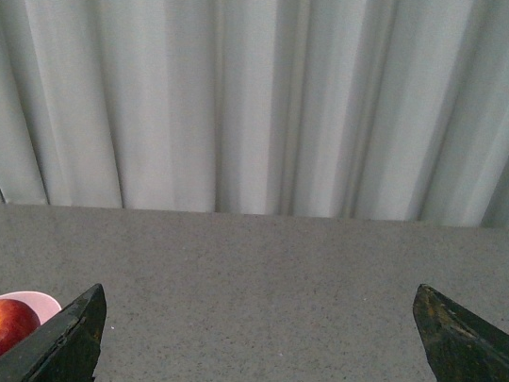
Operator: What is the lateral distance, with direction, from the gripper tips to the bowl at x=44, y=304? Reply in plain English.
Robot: Lining my fingers up with the bowl at x=44, y=304 takes a sideways move of 21.9 cm left.
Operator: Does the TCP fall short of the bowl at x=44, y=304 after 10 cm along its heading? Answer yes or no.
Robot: yes
